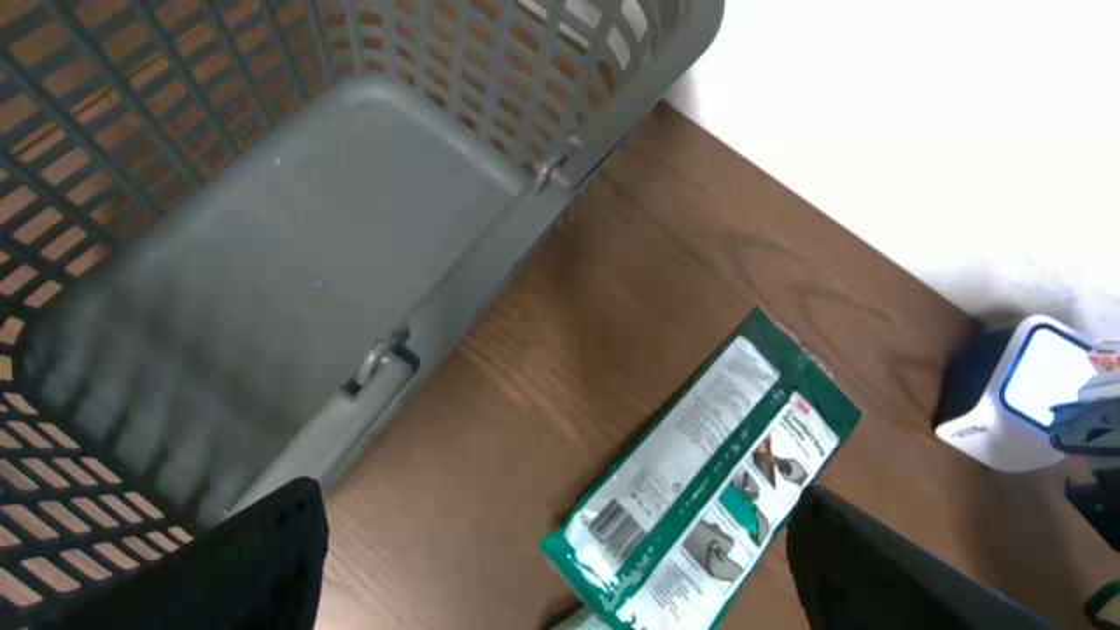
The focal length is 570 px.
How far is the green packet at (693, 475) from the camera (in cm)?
45.5
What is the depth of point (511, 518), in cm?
44.1
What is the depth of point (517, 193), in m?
0.519
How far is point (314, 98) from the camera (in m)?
0.490
